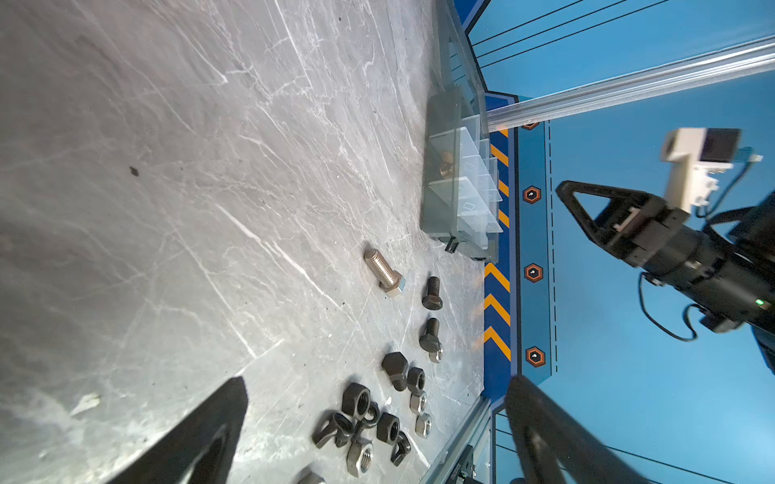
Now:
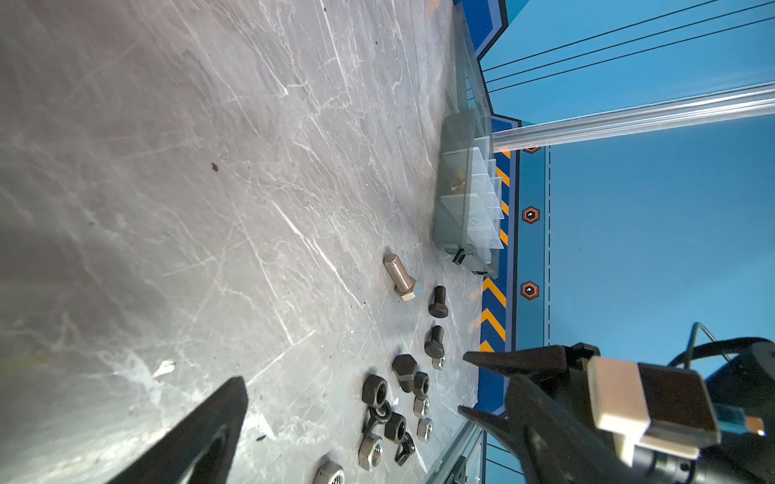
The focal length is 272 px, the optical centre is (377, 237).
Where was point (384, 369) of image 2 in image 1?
[372, 370]
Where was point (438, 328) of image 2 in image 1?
[434, 320]
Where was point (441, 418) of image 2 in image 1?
[443, 410]
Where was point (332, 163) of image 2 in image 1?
[292, 157]
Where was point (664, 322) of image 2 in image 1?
[675, 298]
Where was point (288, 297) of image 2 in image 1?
[245, 308]
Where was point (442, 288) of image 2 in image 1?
[436, 279]
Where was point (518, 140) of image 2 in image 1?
[516, 117]
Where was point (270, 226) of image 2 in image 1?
[215, 232]
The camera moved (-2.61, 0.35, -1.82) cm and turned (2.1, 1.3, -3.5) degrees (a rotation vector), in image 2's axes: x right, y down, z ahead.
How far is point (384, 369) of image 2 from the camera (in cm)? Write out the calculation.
Match in image 1: (372, 370)
Lens distortion: small, but non-square pixels can throw off triangulation
Estimated depth ≈ 28.2 cm
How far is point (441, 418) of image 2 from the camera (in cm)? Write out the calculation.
Match in image 1: (443, 410)
Lens distortion: small, but non-square pixels can throw off triangulation
Estimated depth ≈ 44.7 cm
